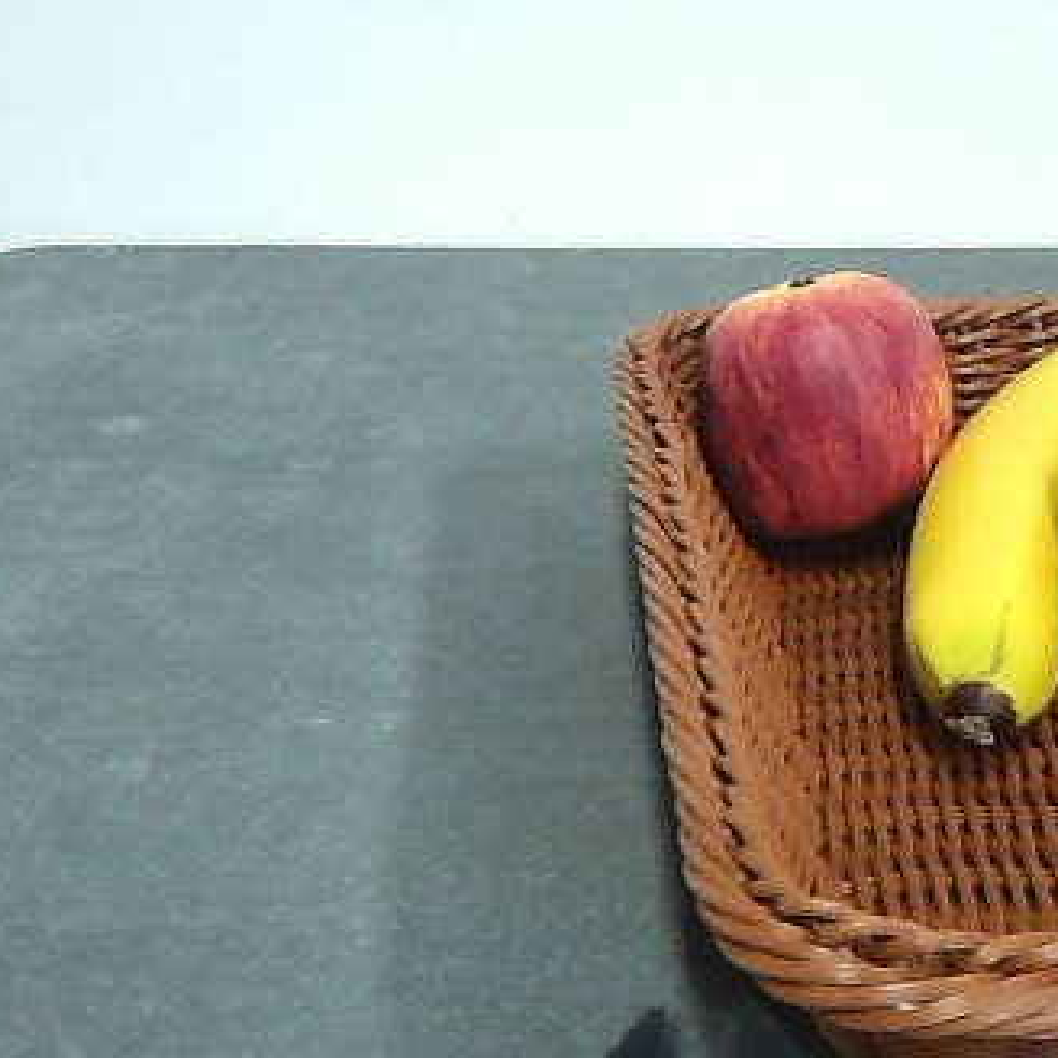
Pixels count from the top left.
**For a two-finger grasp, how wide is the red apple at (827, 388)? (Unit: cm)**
~6.8 centimetres

